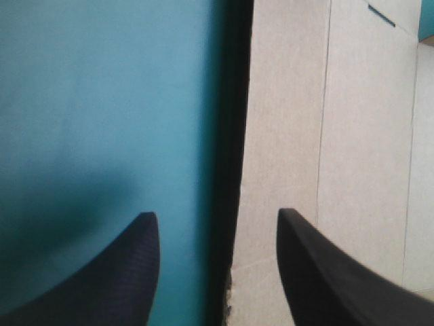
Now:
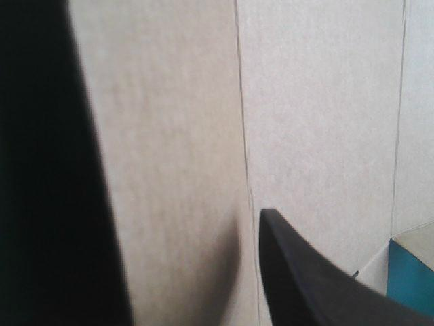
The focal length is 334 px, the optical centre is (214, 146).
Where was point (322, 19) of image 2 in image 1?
[364, 113]
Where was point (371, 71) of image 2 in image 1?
[390, 154]
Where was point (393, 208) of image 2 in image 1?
[404, 266]
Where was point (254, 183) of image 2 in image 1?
[320, 199]
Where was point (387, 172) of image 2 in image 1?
[400, 233]
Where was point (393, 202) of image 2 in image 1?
[404, 260]
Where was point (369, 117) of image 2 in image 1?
[389, 185]
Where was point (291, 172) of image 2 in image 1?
[340, 202]
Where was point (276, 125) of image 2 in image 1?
[335, 168]
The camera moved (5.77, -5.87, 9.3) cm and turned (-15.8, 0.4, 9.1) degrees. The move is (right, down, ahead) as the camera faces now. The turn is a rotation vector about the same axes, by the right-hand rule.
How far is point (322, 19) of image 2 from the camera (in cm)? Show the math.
Same point in image 1: (364, 113)
Lens distortion: small
Without the rotation = (364, 113) rotated by (15.8, -0.4, -9.1) degrees = (358, -10)
Shift in x = 358 - 322 = 36 px
Pixels from centre = 358 - 214 = 144 px
Depth = (focal length * move right - pixels from centre * move ahead) / shift = (334 * 5.77 - 144 * 9.3) / 36 = (1927.18 - 1339.2) / 36 = 587.98 / 36 = 16.3 cm
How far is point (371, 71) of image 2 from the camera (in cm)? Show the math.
Same point in image 1: (390, 154)
Lens distortion: small
Without the rotation = (390, 154) rotated by (15.8, -0.4, -9.1) degrees = (386, 31)
Shift in y = 31 - 71 = -40 px
Pixels from centre = 31 - 146 = -115 px
Depth = (focal length * move down - pixels from centre * move ahead) / shift = (334 * (-5.87) - (-115) * 9.3) / (-40) = (-1960.58 - (-1069.5)) / (-40) = -891.08 / (-40) = 22.3 cm
